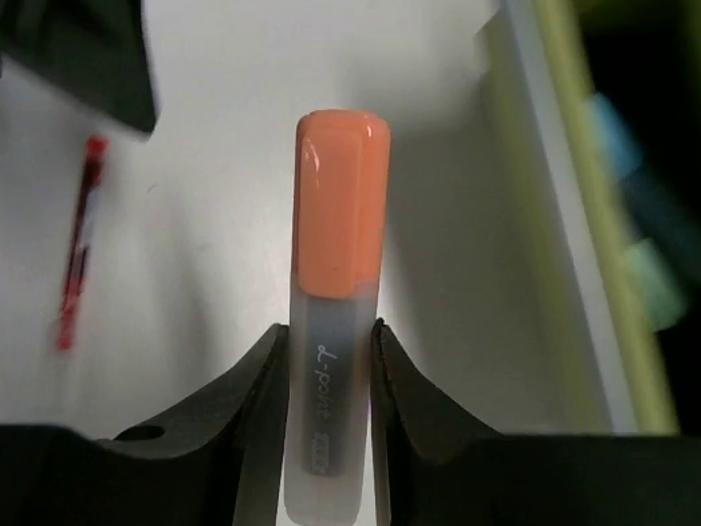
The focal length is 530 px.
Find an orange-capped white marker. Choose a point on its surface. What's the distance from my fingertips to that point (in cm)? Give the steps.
Where the fingertips would meet: pixel (331, 337), depth ≈ 14.9 cm
Orange-capped white marker: pixel (343, 144), depth ≈ 12.6 cm
Ahead = object depth - fingertip depth = 12.6 - 14.9 = -2.3 cm
Right of the fingertips ≈ 0.4 cm
Down from the fingertips ≈ -4.9 cm
Straight-line distance = √(ahead² + right² + down²) = √((-2.3)² + 0.4² + (-4.9)²) = 5.4 cm
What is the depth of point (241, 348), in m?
0.29
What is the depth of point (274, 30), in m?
0.32
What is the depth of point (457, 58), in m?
0.35
